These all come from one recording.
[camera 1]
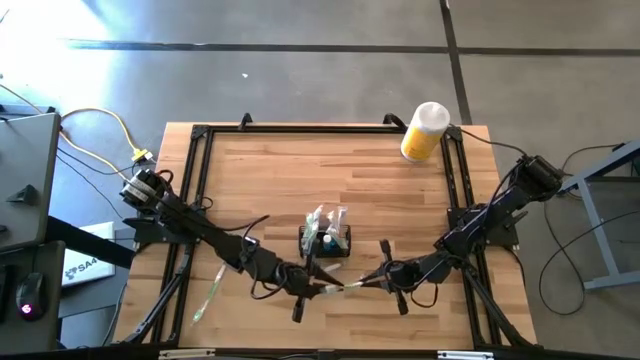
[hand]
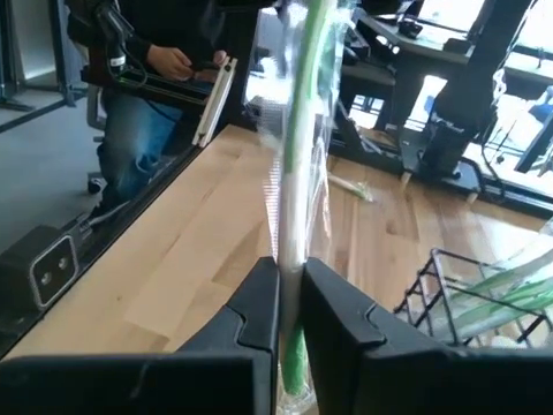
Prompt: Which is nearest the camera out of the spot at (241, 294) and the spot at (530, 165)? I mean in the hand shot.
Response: The spot at (241, 294)

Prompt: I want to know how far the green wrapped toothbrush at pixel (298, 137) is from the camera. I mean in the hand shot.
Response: 9.6 cm

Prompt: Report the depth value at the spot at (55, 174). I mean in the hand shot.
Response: 167.6 cm

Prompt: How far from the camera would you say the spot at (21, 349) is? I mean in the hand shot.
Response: 24.3 cm

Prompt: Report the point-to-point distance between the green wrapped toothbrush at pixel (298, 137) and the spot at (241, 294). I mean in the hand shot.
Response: 4.2 cm

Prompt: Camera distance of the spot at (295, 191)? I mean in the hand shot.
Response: 9.6 cm

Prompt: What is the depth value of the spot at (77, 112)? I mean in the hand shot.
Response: 221.3 cm

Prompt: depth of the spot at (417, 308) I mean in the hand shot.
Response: 29.7 cm

